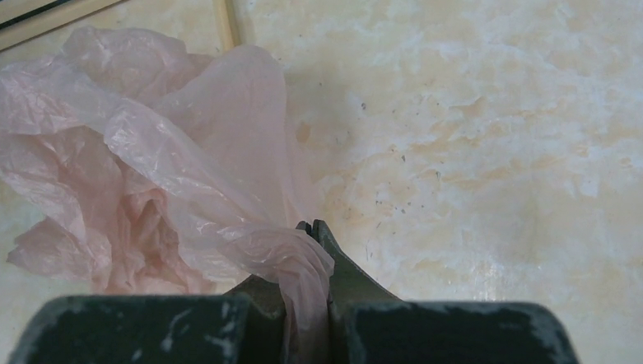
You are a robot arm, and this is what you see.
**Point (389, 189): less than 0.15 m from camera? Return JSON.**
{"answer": false}

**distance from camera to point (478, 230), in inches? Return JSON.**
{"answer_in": 10.5}

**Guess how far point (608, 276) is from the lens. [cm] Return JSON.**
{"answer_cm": 24.2}

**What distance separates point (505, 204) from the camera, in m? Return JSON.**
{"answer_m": 0.265}

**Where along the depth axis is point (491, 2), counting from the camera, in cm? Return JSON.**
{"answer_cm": 29.6}

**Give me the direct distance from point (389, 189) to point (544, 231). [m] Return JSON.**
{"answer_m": 0.116}

